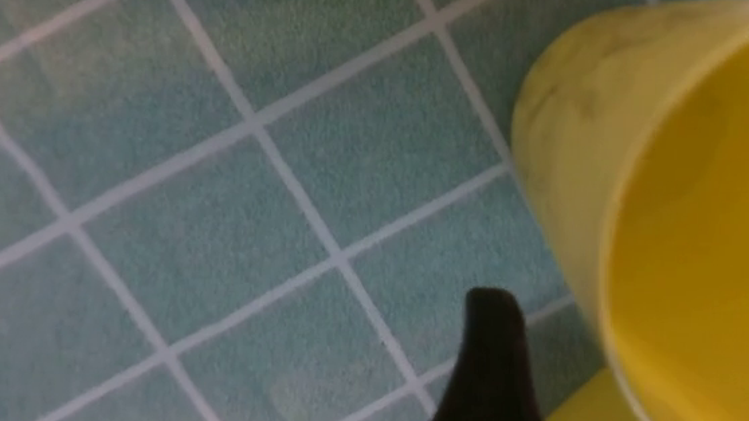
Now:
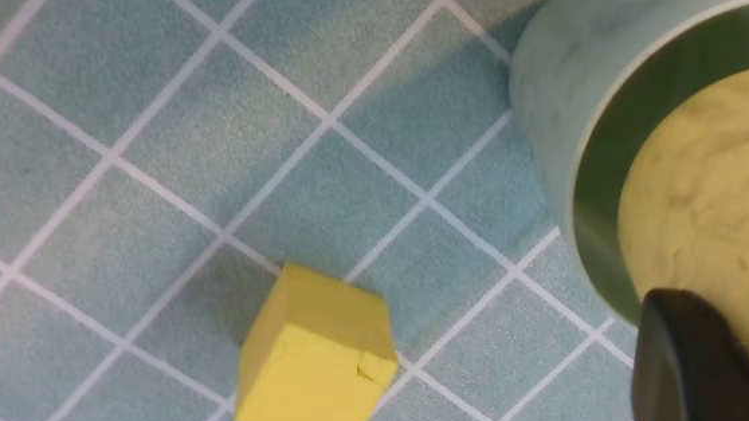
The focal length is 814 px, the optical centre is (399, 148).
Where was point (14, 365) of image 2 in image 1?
[289, 362]
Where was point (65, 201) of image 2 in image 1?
[434, 196]
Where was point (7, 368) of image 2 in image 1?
[280, 363]
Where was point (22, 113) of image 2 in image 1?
[440, 86]
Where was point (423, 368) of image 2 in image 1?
out of view
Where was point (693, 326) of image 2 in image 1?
on the gripper
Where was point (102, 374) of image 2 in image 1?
[376, 405]
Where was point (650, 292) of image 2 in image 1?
on the gripper
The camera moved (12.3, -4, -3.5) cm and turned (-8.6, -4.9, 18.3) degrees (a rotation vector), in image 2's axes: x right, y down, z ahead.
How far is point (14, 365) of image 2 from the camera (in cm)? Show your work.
Same point in image 1: (289, 362)
Lens distortion: small
With the camera's turn undone = (289, 362) rotated by (8.6, 4.9, -18.3) degrees = (412, 248)
Shift in x = 412 − 14 = 398 px
Pixels from centre = 412 − 399 = 13 px
Depth = (focal length × move right − pixels from centre × move ahead) ÷ shift = (814 × 12.3 − 13 × (-3.5)) ÷ 398 = (10012.2 − (-45.5)) ÷ 398 = 10057.7 ÷ 398 = 25.3 cm
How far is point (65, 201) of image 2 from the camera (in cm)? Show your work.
Same point in image 1: (434, 196)
Lens distortion: small
With the camera's turn undone = (434, 196) rotated by (8.6, 4.9, -18.3) degrees = (497, 51)
Shift in x = 497 − 65 = 432 px
Pixels from centre = 497 − 399 = 98 px
Depth = (focal length × move right − pixels from centre × move ahead) ÷ shift = (814 × 12.3 − 98 × (-3.5)) ÷ 432 = (10012.2 − (-343)) ÷ 432 = 10355.2 ÷ 432 = 24.0 cm
